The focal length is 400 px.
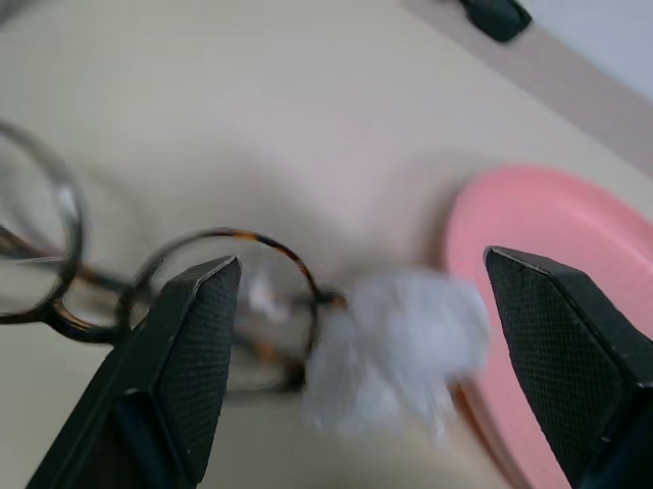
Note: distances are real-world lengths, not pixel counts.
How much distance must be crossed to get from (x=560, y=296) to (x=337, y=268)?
0.336 feet

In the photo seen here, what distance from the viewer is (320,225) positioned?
178mm

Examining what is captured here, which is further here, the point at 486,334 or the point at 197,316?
the point at 486,334

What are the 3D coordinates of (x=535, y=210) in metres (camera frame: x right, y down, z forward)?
(0.120, -0.019, 0.230)

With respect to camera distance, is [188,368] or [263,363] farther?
[263,363]

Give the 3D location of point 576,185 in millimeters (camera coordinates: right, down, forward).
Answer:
(154, -35, 247)

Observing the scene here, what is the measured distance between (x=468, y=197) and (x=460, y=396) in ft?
0.299

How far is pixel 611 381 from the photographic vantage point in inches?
2.38

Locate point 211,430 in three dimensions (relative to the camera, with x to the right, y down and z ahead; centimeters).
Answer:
(-2.2, 3.6, 7.6)

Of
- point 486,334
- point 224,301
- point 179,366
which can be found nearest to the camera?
point 179,366

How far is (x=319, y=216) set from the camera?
18.1 cm

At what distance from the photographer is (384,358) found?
0.118 metres

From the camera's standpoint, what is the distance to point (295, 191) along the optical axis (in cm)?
18.5

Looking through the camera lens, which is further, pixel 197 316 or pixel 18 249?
pixel 18 249

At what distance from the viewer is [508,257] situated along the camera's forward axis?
94 millimetres

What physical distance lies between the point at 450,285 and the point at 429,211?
9.2 cm

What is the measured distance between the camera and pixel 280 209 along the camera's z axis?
0.573 feet

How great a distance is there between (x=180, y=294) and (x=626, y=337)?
75 mm

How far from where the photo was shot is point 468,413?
14.8 cm

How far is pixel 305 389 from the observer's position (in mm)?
132

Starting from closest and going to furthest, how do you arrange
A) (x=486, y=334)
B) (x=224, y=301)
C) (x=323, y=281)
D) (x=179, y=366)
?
(x=179, y=366), (x=224, y=301), (x=486, y=334), (x=323, y=281)

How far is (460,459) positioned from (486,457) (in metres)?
0.011

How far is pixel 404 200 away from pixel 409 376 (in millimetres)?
111
